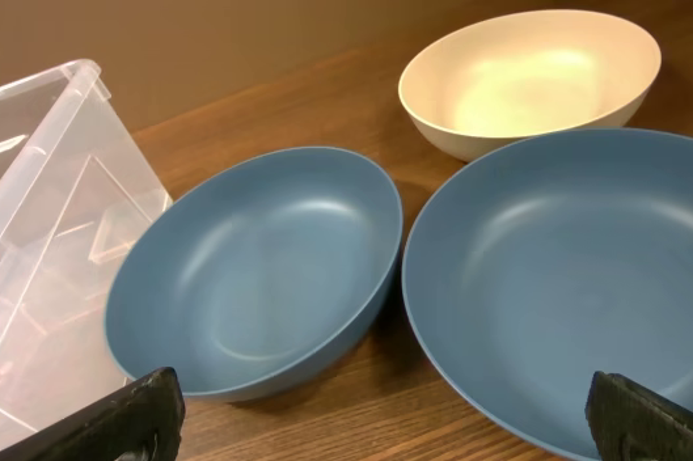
Based on the image, is the blue bowl near (249, 288) more than 50 centimeters across?
Answer:
No
To reach the blue bowl near (249, 288), does the container near (75, 197) need to go left or right, judging by the image?
Answer:
Right
The blue bowl near (249, 288) won't move. To reach it, does the container near (75, 197) go up or down in the image?
Answer:
Down
